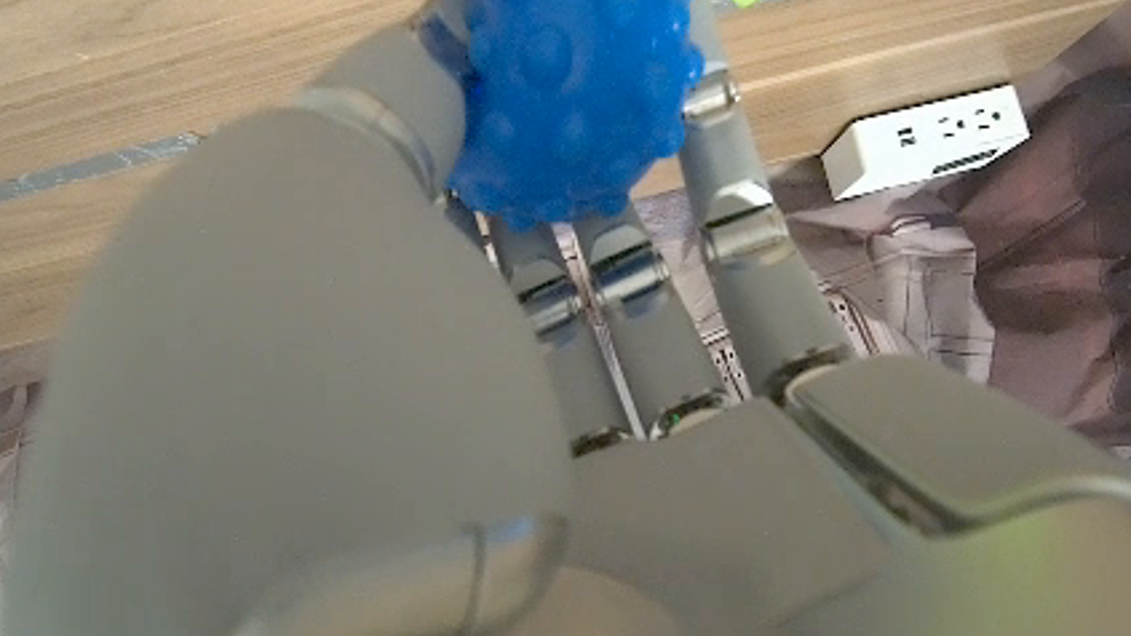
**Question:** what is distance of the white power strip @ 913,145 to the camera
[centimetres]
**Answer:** 49.6 centimetres.

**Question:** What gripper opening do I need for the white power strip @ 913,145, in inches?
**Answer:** 2.4 inches.

